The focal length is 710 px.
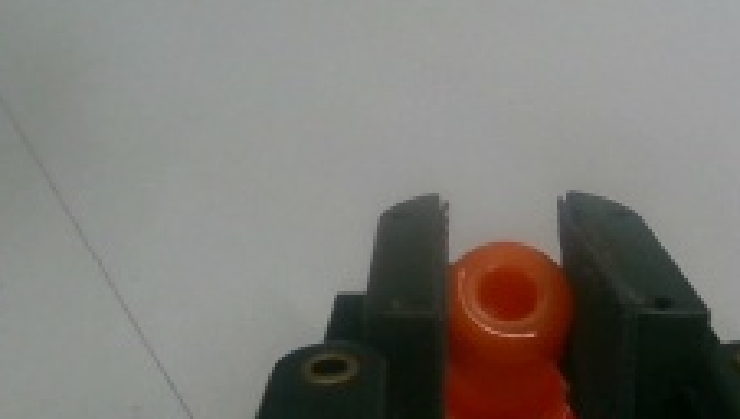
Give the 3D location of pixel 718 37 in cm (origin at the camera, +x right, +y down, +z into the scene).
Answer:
(10.5, -5.2, 20.5)

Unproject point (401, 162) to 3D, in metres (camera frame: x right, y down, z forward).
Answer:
(0.009, -0.012, 0.185)

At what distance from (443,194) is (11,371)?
0.337 feet

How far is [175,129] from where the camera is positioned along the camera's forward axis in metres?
0.20

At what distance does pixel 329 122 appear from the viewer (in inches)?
7.76

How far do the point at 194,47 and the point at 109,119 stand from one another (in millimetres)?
36

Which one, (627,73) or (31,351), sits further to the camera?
(627,73)

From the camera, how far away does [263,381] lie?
0.15 meters

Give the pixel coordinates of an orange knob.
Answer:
(505, 315)

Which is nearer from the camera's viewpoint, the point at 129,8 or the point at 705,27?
the point at 705,27

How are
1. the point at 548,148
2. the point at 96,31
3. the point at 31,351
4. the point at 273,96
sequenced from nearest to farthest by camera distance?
the point at 31,351 → the point at 548,148 → the point at 273,96 → the point at 96,31

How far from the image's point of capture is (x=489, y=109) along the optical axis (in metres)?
0.19

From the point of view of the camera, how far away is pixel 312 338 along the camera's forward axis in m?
0.15

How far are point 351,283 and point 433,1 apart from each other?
0.11 meters

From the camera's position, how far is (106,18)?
23.8 centimetres

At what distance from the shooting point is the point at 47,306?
16.7 centimetres

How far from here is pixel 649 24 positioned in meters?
0.21

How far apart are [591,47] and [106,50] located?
0.15 metres
